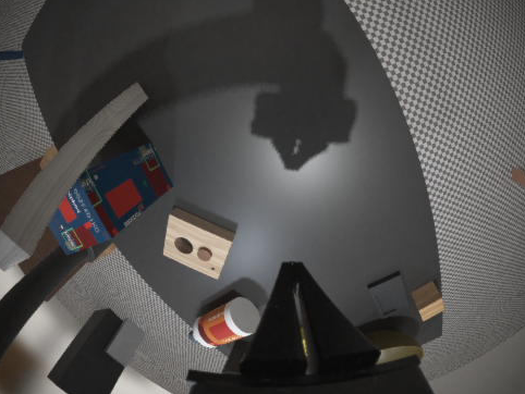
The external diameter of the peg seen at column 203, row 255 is 21 mm.
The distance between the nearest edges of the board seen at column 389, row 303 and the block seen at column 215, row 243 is 221 mm.
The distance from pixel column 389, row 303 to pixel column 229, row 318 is 268 mm.
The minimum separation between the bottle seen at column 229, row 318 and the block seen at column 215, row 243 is 47 mm.
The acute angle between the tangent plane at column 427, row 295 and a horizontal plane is 90 degrees.
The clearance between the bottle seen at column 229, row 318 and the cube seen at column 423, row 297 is 264 mm.
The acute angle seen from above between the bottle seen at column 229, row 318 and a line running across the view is 45 degrees.
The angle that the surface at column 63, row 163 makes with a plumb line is 0 degrees.
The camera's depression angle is 64 degrees.
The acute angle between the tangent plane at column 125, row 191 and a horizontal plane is 90 degrees.
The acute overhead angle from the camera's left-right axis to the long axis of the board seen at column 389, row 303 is 58 degrees.
